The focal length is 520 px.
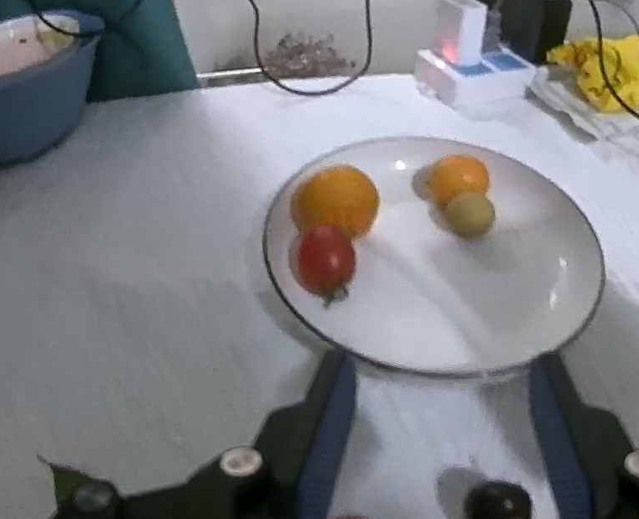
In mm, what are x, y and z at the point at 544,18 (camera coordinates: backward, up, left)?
(-390, 217, -192)

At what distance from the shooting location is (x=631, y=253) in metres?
0.278

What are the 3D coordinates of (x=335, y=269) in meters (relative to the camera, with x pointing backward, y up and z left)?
(-0.242, -0.005, -0.008)

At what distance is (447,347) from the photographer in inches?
9.22

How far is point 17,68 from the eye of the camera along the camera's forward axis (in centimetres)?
36.5

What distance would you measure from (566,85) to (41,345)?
442 mm

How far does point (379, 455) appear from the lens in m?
0.201

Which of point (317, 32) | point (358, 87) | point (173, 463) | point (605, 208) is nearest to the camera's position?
point (173, 463)

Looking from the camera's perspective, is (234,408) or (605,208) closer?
(234,408)

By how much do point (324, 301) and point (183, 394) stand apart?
82 mm

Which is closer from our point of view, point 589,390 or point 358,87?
point 589,390

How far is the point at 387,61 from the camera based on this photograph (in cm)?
186.7

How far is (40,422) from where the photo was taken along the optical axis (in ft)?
0.682

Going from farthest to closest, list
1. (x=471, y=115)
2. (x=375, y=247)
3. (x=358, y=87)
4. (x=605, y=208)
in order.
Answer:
(x=358, y=87)
(x=471, y=115)
(x=605, y=208)
(x=375, y=247)

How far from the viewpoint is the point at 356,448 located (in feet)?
0.671

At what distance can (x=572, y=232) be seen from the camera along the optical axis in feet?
0.858

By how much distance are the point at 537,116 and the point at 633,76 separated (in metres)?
0.092

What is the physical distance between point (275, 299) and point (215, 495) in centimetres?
18.7

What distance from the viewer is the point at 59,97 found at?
12.97 inches

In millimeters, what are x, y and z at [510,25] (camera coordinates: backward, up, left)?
(-427, 224, -173)

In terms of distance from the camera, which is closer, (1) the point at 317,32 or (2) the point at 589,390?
(2) the point at 589,390

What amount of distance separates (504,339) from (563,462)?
0.158m

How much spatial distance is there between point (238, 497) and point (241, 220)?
240 mm
